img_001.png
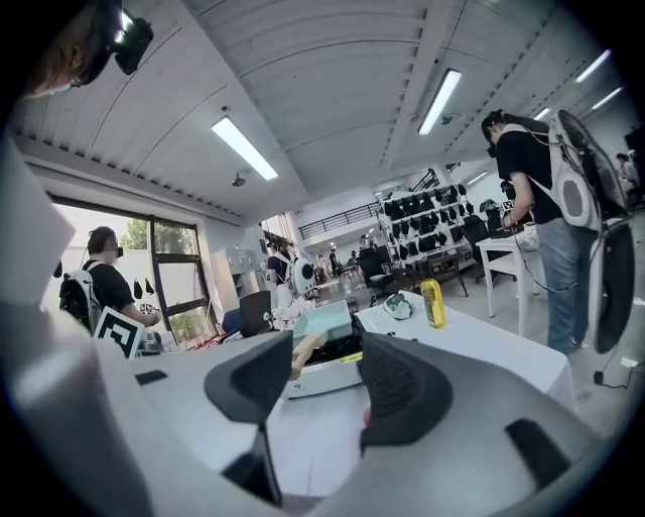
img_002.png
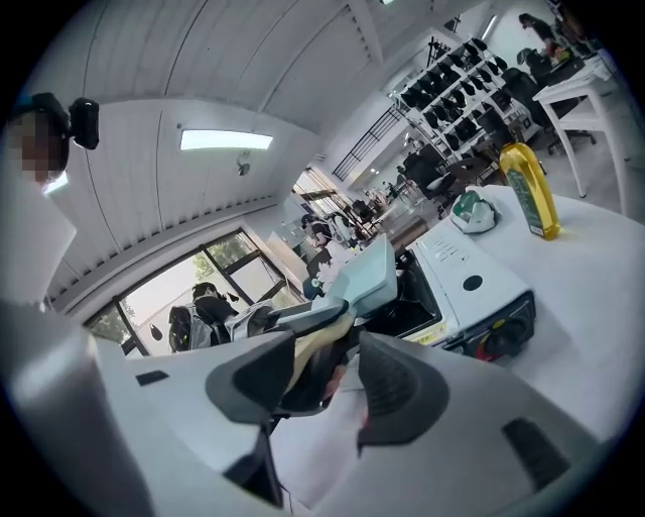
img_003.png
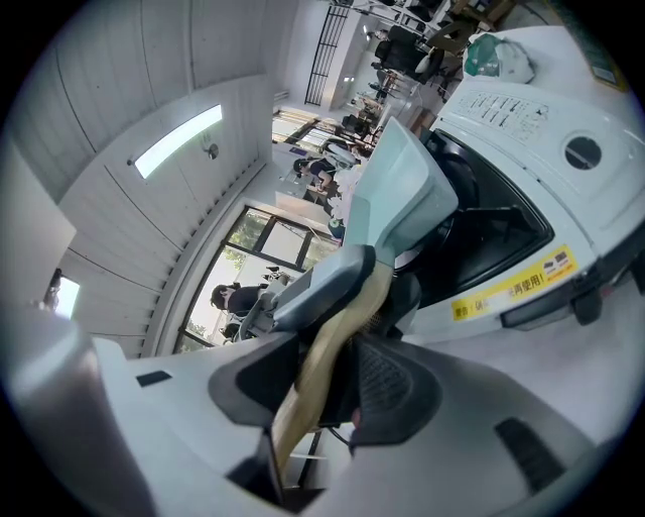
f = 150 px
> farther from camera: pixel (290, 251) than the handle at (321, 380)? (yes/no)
Yes
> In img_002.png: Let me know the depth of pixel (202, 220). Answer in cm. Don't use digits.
Two hundred nineteen centimetres
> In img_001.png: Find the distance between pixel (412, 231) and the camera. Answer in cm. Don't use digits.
Two hundred fifty-five centimetres
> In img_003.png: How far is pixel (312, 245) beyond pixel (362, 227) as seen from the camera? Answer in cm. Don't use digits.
Two hundred ninety-one centimetres
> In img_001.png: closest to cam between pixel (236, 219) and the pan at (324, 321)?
The pan at (324, 321)
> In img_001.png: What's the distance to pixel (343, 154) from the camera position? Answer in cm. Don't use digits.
Two hundred forty-seven centimetres
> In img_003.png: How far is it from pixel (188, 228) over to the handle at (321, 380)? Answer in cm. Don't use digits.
Two hundred eighty-eight centimetres
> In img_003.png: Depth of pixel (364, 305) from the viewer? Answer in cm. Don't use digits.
Nine centimetres
